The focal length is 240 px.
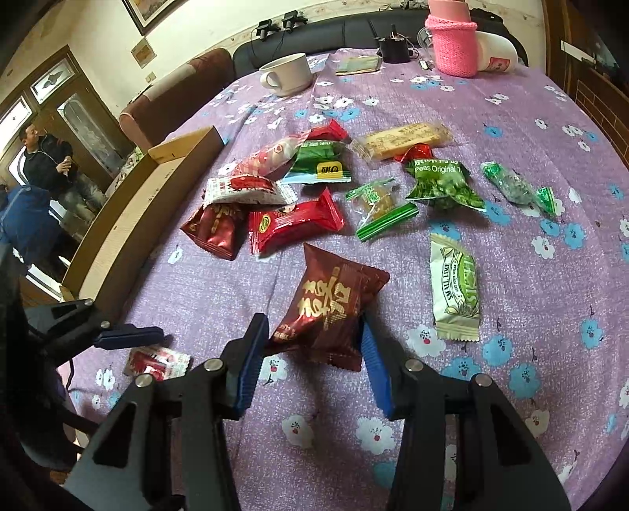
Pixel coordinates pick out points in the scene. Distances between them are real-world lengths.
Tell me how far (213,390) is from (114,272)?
0.201 metres

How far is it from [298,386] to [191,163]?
0.879ft

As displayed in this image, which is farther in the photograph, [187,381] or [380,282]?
[380,282]

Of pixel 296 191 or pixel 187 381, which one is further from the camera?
pixel 296 191

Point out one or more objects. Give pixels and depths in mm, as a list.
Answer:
- dark red packet (330, 303): 108 mm

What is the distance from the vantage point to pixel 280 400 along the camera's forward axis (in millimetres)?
114

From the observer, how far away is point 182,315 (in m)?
0.166

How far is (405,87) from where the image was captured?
10.11 inches

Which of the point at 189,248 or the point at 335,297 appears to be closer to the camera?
the point at 335,297

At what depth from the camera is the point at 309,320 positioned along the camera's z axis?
10.4 cm

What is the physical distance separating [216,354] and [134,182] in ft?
1.271

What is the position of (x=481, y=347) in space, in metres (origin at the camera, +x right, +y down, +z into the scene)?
(0.087, 0.046, 0.096)

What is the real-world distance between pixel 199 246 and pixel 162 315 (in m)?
0.068

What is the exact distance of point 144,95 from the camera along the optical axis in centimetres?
87.2

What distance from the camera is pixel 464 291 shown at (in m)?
0.099

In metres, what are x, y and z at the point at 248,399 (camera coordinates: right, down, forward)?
(-0.022, 0.049, 0.072)

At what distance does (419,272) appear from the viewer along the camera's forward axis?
129 millimetres

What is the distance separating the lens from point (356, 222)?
160 millimetres
